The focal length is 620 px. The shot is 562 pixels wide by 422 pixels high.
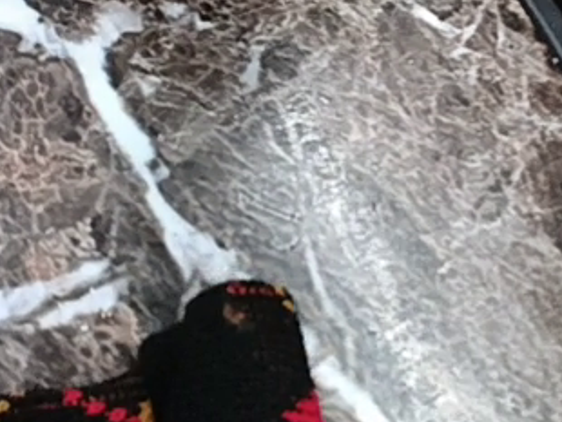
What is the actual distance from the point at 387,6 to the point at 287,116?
37 millimetres

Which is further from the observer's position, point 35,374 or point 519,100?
point 519,100

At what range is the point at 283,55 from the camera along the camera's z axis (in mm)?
126

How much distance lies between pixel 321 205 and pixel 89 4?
0.066 meters

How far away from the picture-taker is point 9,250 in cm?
10.7

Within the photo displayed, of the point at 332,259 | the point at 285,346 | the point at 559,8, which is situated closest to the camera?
the point at 285,346

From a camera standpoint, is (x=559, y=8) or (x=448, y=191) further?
(x=559, y=8)

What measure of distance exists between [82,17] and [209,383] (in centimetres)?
8.1

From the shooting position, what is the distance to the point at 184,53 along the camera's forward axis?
123mm

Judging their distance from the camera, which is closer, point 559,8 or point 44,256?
point 44,256

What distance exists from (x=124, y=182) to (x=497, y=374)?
7.9 centimetres

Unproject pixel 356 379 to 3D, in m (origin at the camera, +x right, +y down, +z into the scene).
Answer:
(0.014, 0.030, 0.108)

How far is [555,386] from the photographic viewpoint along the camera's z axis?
0.367 ft

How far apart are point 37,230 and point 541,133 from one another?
4.17 inches

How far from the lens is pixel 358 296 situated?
0.112m

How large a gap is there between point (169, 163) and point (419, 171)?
0.049 meters

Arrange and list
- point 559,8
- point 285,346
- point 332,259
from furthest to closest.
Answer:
point 559,8, point 332,259, point 285,346

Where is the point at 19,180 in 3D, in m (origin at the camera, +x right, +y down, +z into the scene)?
(-0.049, -0.007, 0.111)

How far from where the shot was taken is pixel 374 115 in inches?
4.90

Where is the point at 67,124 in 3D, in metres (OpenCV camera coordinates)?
(-0.041, -0.018, 0.116)

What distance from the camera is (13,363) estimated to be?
101 mm

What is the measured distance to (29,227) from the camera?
4.28 inches

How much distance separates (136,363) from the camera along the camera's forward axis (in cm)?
10.3
